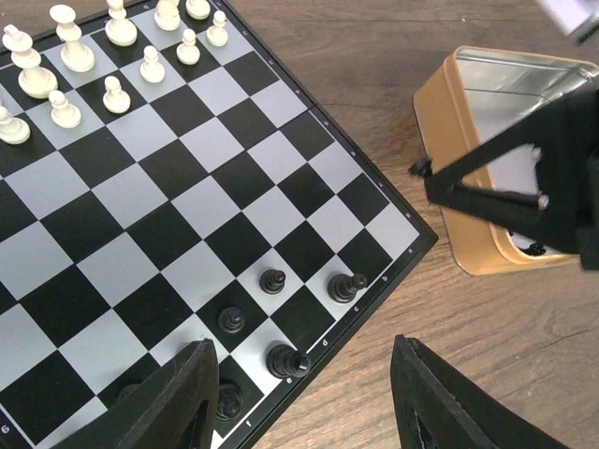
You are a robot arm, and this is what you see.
State whether the glossy black plastic pawn at (273, 278) appears left or right of the gripper. Tell me briefly.
That's left.
The gripper must shift which way to line up with the small black pawn at (343, 285), left or right? Tell me briefly.
right
Euclidean distance, fingertips → the board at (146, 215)? Tell me briefly.
Something like 16.5 cm.
